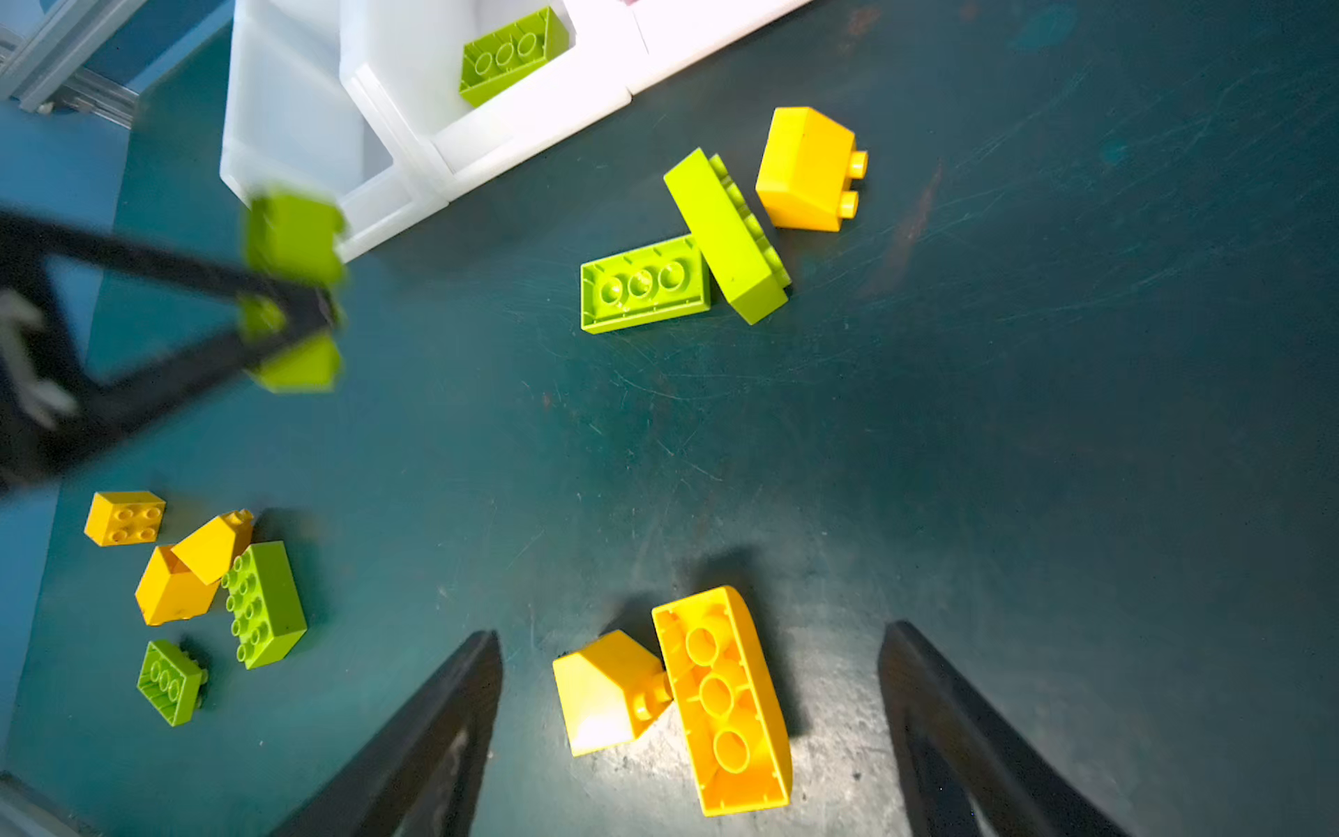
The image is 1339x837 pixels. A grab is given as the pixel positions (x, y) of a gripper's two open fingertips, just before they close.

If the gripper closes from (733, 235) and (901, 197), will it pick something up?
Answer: No

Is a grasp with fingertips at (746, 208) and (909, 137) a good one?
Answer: No

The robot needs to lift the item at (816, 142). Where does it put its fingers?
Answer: [[750, 149], [911, 157]]

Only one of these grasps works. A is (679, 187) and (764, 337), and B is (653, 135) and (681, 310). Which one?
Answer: A

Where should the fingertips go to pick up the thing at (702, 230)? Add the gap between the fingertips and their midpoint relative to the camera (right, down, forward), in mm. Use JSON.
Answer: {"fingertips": [[723, 153], [759, 346]], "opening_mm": 89, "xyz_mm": [32, -64, 207]}

